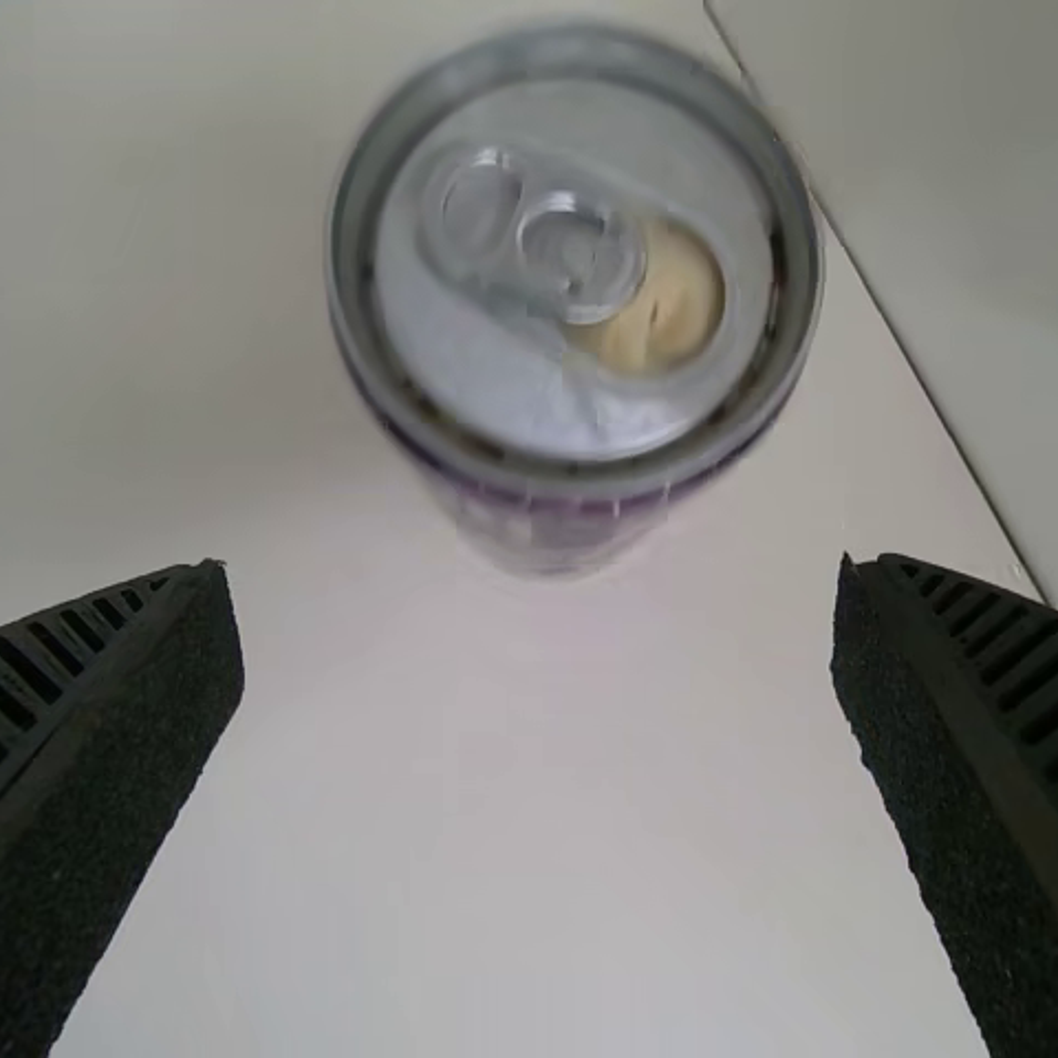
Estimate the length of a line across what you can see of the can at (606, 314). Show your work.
Actual span ≈ 14.4 cm
Endpoints: (420, 73), (724, 467)
Apparent span = √((724 − 420)² + (467 − 73)²) = 498 px
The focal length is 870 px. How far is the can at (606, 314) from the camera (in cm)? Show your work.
Distance = focal length × actual span ÷ apparent span = 870 × 14.4 ÷ 498 = 25.2 cm
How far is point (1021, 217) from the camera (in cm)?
23.7
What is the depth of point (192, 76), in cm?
24.5
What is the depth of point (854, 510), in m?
0.246
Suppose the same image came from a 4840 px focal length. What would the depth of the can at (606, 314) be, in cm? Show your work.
Distance = focal length × actual span ÷ apparent span = 4840 × 14.4 ÷ 498 = 140.0 cm
